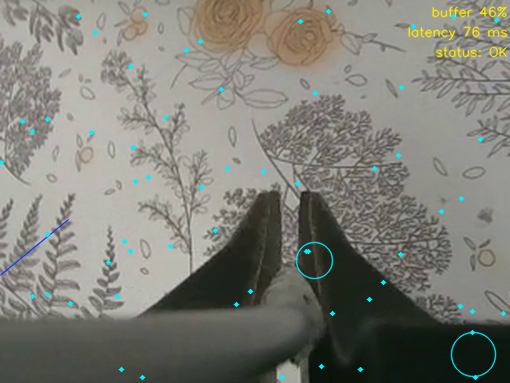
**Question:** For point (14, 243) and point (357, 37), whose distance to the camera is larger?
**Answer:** point (14, 243)

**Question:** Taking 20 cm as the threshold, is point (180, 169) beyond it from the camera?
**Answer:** yes

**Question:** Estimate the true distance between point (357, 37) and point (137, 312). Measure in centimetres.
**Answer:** roughly 14.3 cm

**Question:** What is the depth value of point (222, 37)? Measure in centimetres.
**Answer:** roughly 28.9 cm

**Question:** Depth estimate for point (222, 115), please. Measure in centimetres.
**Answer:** roughly 27.9 cm

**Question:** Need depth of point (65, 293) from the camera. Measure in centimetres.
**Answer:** roughly 29.4 cm

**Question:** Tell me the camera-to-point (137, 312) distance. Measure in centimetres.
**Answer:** roughly 27.5 cm

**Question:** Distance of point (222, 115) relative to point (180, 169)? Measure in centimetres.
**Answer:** roughly 2.9 cm

